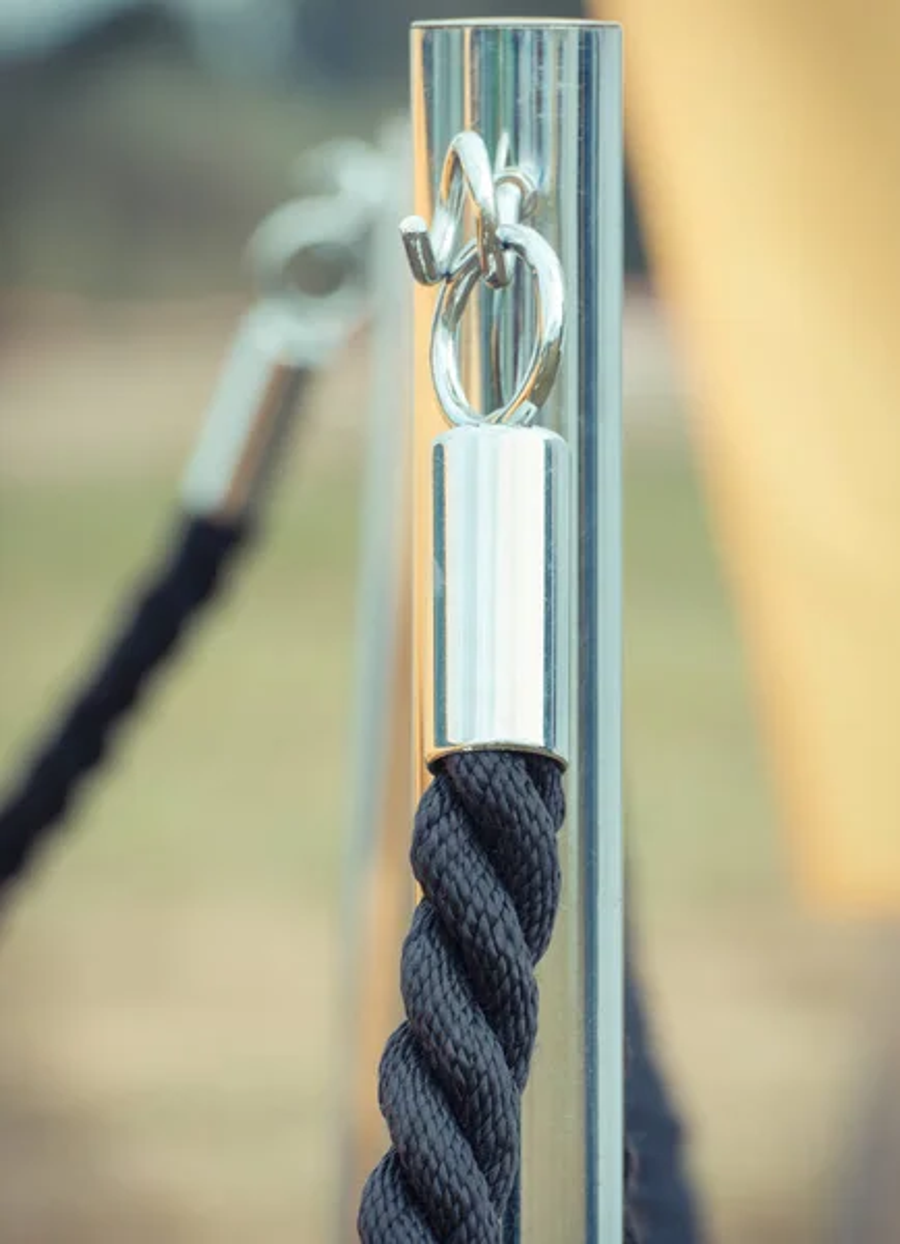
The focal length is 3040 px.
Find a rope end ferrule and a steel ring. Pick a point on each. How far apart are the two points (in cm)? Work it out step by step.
Rope end ferrule: at (500, 591), depth ~ 66.9 cm
Steel ring: at (544, 330), depth ~ 67.7 cm
Difference in the image plane ~ 5.9 cm
Depth difference = 67.7 - 66.9 = 0.8 cm
Total distance = sqrt(difference in the image plane**2 + depth difference**2) = sqrt(5.9**2 + 0.8**2) = 6.0 cm
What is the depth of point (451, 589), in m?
0.67
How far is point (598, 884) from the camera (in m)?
0.73
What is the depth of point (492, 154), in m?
0.71
